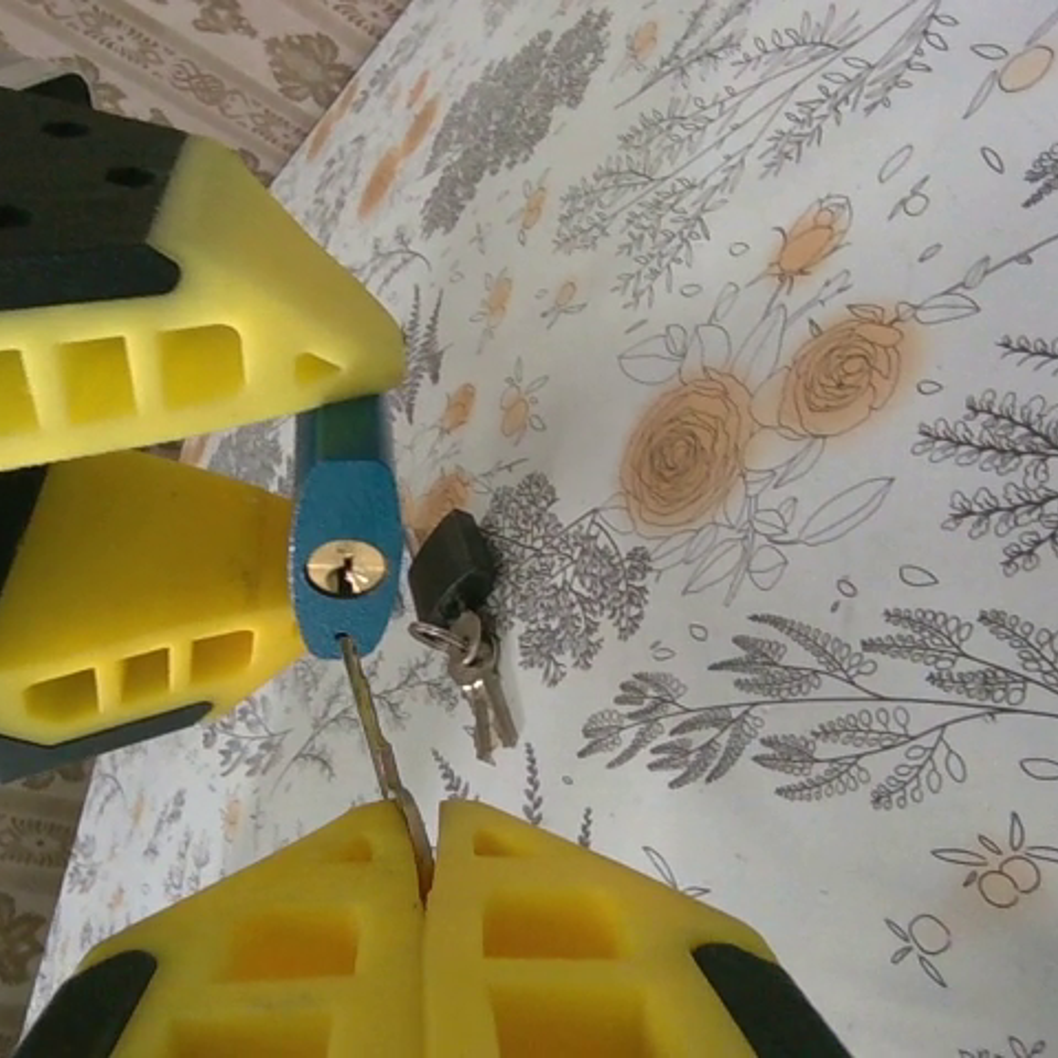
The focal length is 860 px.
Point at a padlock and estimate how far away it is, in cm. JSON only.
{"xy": [344, 519], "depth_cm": 10.9}
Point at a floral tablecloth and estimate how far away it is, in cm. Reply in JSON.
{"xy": [847, 664], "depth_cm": 15.6}
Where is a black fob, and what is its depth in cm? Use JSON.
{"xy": [461, 607], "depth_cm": 25.7}
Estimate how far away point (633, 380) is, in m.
0.233
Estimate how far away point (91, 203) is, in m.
0.093
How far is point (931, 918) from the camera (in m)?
0.131
